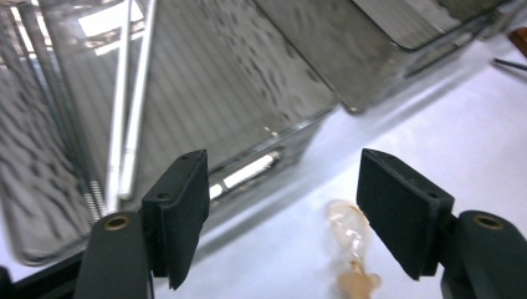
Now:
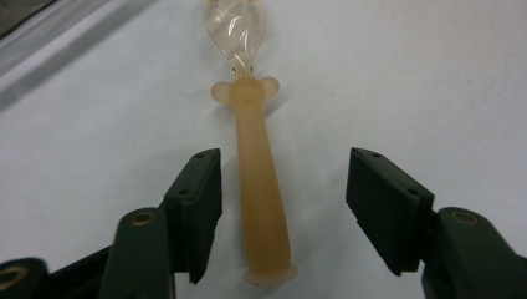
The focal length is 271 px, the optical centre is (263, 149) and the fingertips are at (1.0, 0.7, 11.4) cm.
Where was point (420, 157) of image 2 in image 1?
out of view
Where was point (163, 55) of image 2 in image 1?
[297, 240]
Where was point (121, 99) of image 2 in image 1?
[267, 269]
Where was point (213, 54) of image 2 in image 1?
[330, 243]
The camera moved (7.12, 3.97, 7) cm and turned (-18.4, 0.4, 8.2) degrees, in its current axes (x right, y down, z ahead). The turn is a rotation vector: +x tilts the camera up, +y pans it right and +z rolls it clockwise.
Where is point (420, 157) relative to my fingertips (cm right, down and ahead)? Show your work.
Match in image 1: out of view, so can't triangulate
Depth: about 12.4 cm
Right of the camera = (x - centre x) * depth / focal length = (420 - 263) * 12.4 / 271 = 7.2 cm
Down from the camera = (y - centre y) * depth / focal length = (157 - 149) * 12.4 / 271 = 0.4 cm
From the fingertips = (right, down, depth) - fingertips = (7.2, 0.4, 12.4) - (1.0, 0.7, 11.4) = (6.2, -0.3, 1.0) cm
Is that point where the fingertips would close? no
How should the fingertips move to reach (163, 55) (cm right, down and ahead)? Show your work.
Match in image 1: (297, 240)
Lens distortion: small
Corrected for the turn = (297, 240) rotated by (18.4, -0.4, -8.2) degrees = (299, 145)
Parallax in x = 299 - 163 = 136 px
Pixels from centre = 299 - 263 = 36 px
Depth = (focal length * move right - pixels from centre * move ahead) / parallax = (271 * 7.12 - 36 * 7) / 136 = (1929.52 - 252) / 136 = 1677.52 / 136 = 12.3 cm
Right of the camera = (x - centre x) * depth / focal length = (163 - 263) * 12.3 / 271 = -4.5 cm
Down from the camera = (y - centre y) * depth / focal length = (55 - 149) * 12.3 / 271 = -4.3 cm
From the fingertips = (right, down, depth) - fingertips = (-4.5, -4.3, 12.3) - (1.0, 0.7, 11.4) = (-5.5, -5.0, 0.9) cm
Is that point where the fingertips would close? no
